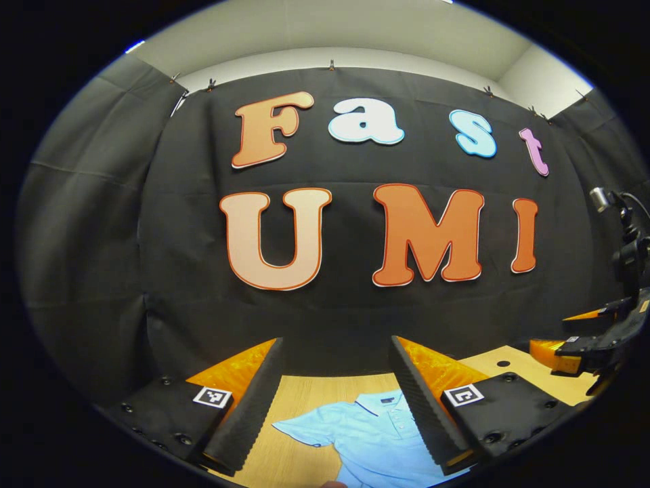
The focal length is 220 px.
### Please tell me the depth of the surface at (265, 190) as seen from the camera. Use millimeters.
Estimated at 602 millimeters.

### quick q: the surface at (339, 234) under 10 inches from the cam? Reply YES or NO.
NO

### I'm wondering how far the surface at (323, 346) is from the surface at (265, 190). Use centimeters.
approx 56.8 centimeters

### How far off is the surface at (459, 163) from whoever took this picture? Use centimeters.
It's roughly 54.8 centimeters from the lens.

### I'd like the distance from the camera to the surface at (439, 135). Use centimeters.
It's about 55.0 centimeters away.

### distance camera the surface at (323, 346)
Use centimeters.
Roughly 61.2 centimeters.

